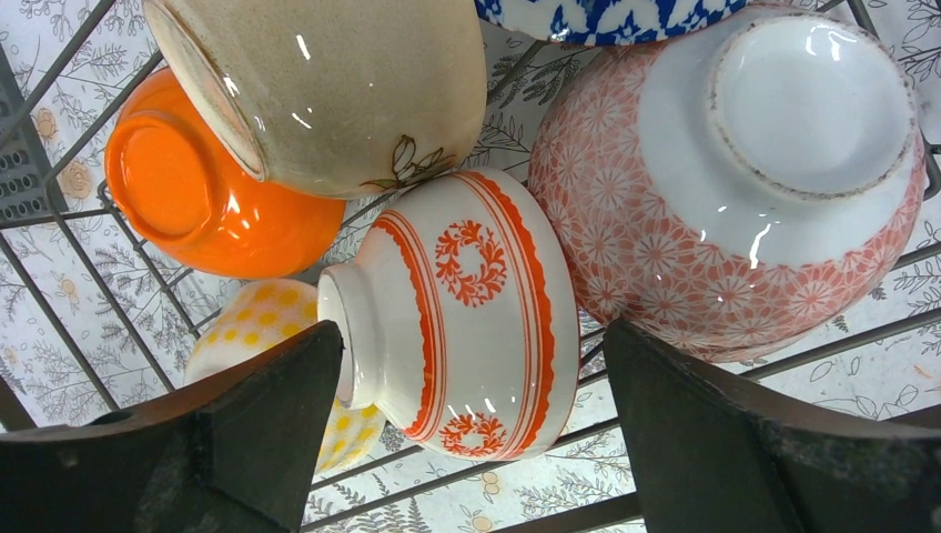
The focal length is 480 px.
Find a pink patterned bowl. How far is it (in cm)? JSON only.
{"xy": [727, 169], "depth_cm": 11.0}
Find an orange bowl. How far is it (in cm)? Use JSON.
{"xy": [236, 227], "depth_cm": 20.9}
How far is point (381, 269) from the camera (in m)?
0.15
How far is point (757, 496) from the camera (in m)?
0.07
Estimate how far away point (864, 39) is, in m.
0.11
